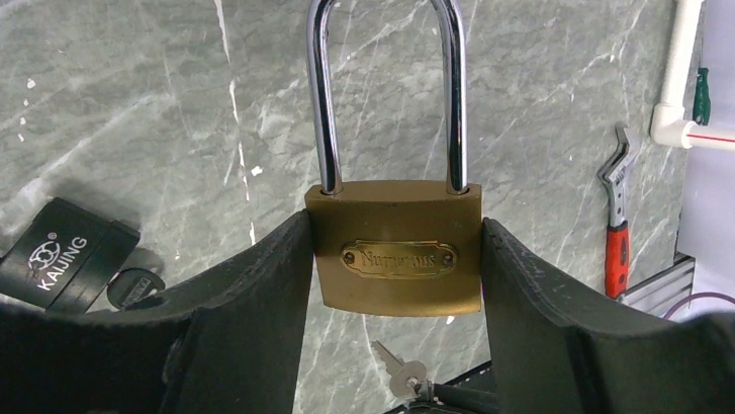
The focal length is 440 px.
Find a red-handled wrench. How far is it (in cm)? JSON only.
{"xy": [612, 173], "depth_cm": 51.0}
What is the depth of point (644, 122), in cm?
54.7
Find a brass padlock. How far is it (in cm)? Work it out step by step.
Pixel: (394, 227)
Endpoints: (315, 132), (465, 132)
Apparent size = 465 - 315 = 150 px
Real size: about 4.7 cm
Distance = focal length * real size / apparent size = 440 * 4.7 / 150 = 13.8 cm
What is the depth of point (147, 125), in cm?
26.4
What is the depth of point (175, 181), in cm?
27.9
